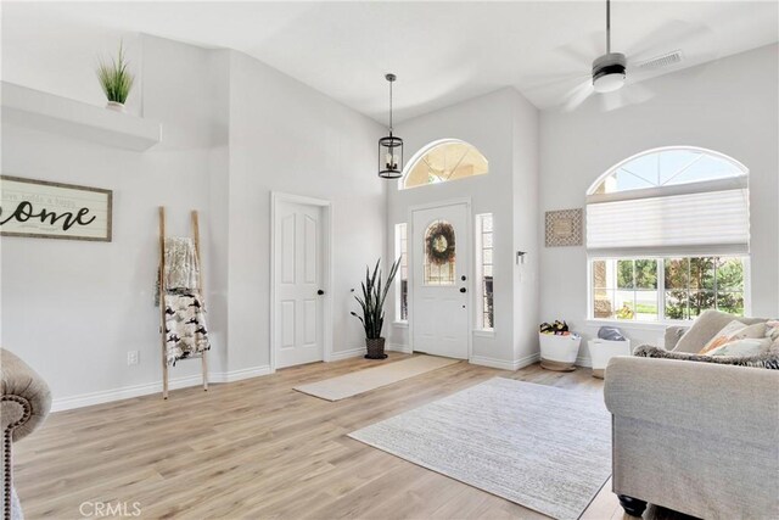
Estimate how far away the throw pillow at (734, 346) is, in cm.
184.8
